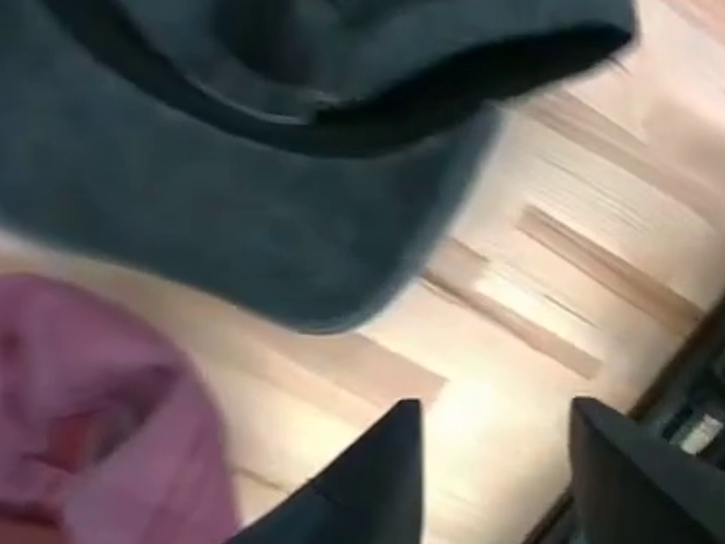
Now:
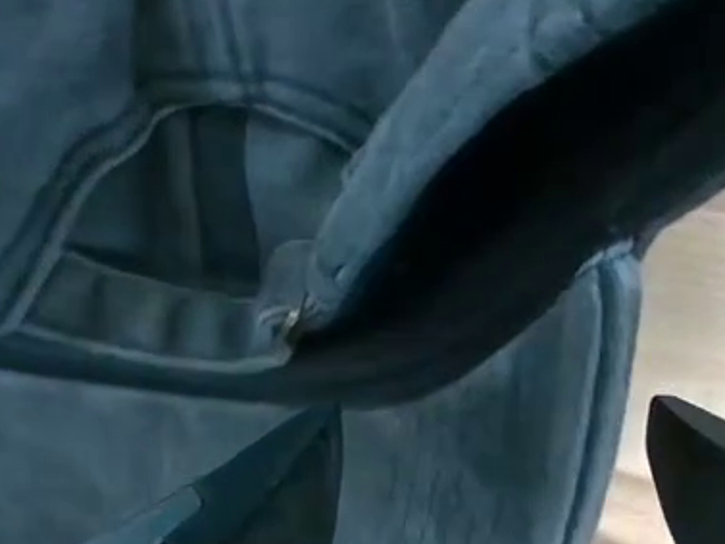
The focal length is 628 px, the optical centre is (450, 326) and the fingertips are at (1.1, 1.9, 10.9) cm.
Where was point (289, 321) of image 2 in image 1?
[318, 102]
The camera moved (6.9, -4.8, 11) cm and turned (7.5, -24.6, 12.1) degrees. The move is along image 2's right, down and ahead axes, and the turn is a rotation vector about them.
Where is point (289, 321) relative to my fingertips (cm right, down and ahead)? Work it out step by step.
In image 1: (318, 102)
Lens distortion: small
Corrected for the turn = (318, 102) rotated by (-7.5, 24.6, -12.1) degrees = (556, 196)
Parallax in x = 556 - 289 = 267 px
Pixels from centre = 556 - 450 = 106 px
Depth = (focal length × move right - pixels from centre × move ahead) / parallax = (628 × 6.9 - 106 × 11) / 267 = (4333.2 - 1166) / 267 = 3167.2 / 267 = 11.9 cm
Right of the camera = (x - centre x) × depth / focal length = (289 - 450) × 11.9 / 628 = -3.1 cm
Down from the camera = (y - centre y) × depth / focal length = (321 - 326) × 11.9 / 628 = -0.1 cm
From the fingertips = (right, down, depth) - fingertips = (-3.1, -0.1, 11.9) - (1.1, 1.9, 10.9) = (-4.2, -2.0, 1.0) cm
Between the fingers? maybe
